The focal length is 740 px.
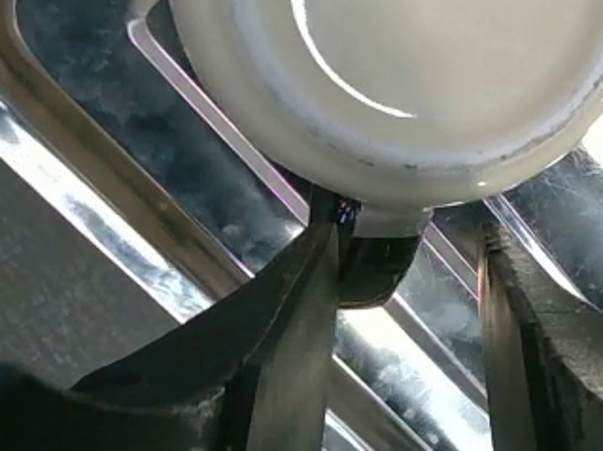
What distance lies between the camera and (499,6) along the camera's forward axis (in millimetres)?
111

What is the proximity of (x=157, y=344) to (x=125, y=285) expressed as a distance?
0.388 ft

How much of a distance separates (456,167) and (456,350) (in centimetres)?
12.7

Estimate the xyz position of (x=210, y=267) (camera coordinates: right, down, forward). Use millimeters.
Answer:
(-24, 11, 207)

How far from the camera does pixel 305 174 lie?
11.8 centimetres

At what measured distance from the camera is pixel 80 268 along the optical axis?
205 millimetres

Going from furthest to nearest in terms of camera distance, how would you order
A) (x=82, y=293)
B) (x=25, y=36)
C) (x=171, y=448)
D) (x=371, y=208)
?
(x=82, y=293), (x=25, y=36), (x=371, y=208), (x=171, y=448)

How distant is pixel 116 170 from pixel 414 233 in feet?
0.30

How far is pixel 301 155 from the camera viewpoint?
0.12 meters

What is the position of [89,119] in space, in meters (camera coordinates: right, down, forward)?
(-0.053, -0.027, 0.193)

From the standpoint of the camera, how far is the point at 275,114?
0.366 feet

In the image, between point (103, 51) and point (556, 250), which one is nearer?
point (103, 51)

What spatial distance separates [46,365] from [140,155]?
2.47 inches

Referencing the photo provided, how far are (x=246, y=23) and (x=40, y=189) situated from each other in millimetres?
101

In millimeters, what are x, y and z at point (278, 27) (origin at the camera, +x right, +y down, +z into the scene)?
(-3, -29, 107)

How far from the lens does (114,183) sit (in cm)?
19.5

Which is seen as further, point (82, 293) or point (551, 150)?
point (82, 293)

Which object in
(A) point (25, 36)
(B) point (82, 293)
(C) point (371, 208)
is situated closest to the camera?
(C) point (371, 208)

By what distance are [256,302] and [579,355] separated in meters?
0.04

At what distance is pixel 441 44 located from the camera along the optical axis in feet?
0.36

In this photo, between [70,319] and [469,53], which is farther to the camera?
[70,319]

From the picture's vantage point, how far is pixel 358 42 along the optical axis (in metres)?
0.11

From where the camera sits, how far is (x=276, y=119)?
0.11 meters
